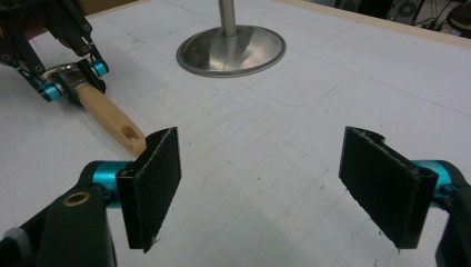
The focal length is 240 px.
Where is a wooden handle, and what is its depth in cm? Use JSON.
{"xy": [107, 114], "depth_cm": 21.9}
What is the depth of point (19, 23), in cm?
21.6
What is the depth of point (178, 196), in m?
0.173
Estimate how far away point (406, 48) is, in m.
0.295
